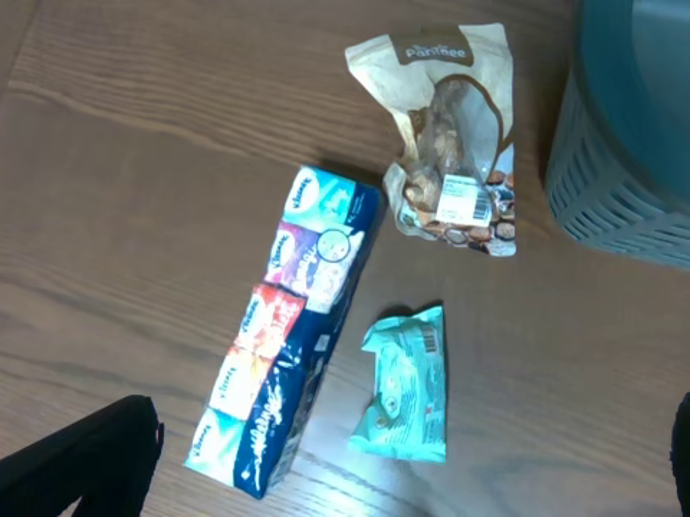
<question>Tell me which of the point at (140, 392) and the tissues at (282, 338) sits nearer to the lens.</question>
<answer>It's the tissues at (282, 338).</answer>
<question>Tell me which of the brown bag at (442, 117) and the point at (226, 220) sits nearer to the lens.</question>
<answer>It's the brown bag at (442, 117).</answer>
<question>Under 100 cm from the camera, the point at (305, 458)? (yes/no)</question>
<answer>yes</answer>
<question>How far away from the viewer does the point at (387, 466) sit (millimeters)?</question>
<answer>It's roughly 407 mm from the lens.</answer>
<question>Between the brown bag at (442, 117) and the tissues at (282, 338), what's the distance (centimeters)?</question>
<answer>Straight line: 22.7 cm.</answer>
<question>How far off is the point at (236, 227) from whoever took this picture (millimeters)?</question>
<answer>Depth: 461 mm.</answer>
